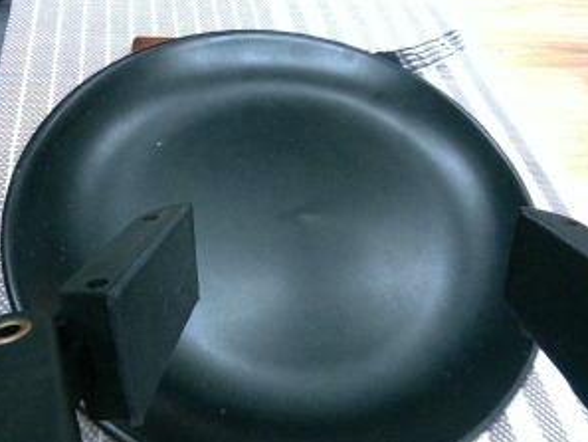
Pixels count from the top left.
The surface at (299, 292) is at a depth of 0.175m.
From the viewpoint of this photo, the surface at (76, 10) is 0.260m away.
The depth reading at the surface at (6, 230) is 0.145m.
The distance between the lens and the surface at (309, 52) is 0.234m.
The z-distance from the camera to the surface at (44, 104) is 0.218m.
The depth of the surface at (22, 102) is 0.217m.
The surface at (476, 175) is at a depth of 0.211m.
